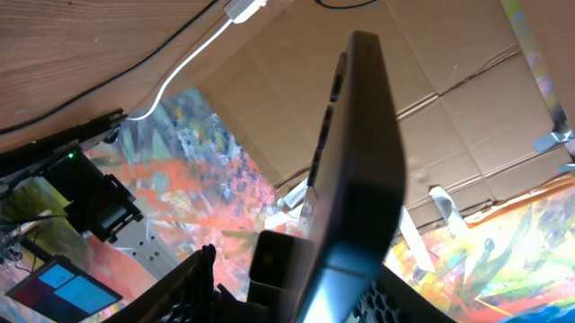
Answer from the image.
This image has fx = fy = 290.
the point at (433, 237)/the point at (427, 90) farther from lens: the point at (433, 237)
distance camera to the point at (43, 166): 41cm
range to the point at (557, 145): 82cm
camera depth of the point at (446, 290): 114cm
